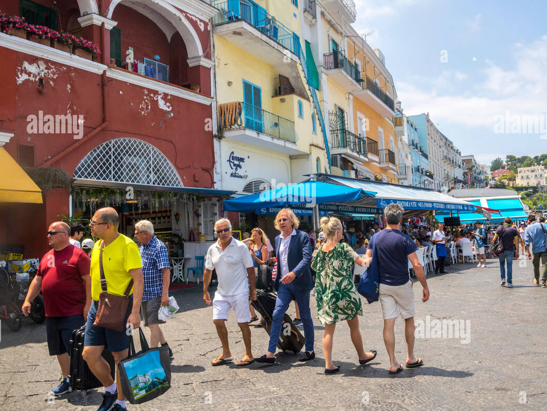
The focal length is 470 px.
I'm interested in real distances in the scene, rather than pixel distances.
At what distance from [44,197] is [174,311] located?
5.70 meters

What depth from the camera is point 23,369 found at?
5440mm

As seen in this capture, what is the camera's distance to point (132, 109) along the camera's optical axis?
12380 mm

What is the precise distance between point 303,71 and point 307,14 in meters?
3.84

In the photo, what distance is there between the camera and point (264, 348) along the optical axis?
244 inches

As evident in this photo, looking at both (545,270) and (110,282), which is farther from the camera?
(545,270)

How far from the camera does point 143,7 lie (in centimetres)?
1398

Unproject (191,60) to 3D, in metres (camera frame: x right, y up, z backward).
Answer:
(-2.55, 4.51, -14.94)

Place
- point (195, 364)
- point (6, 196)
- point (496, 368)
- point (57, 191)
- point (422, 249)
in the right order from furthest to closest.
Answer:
point (422, 249) → point (57, 191) → point (6, 196) → point (195, 364) → point (496, 368)

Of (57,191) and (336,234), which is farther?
(57,191)

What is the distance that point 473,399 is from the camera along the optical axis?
383 centimetres

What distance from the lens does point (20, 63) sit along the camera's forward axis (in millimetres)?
9857

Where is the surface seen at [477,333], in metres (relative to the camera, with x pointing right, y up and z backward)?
(2.75, -1.72, -6.24)

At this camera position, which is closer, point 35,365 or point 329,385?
point 329,385

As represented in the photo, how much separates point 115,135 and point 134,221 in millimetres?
3476

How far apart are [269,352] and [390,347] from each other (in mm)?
1363

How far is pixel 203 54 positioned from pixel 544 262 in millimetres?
11271

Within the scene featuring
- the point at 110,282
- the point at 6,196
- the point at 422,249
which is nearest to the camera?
the point at 110,282

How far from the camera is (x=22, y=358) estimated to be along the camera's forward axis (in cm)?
592

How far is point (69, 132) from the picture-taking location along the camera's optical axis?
10.6 meters

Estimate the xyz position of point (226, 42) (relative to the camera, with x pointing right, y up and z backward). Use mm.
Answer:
(-1619, 5587, -16413)

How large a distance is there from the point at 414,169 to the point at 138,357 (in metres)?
41.3

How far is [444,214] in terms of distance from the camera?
3033 cm
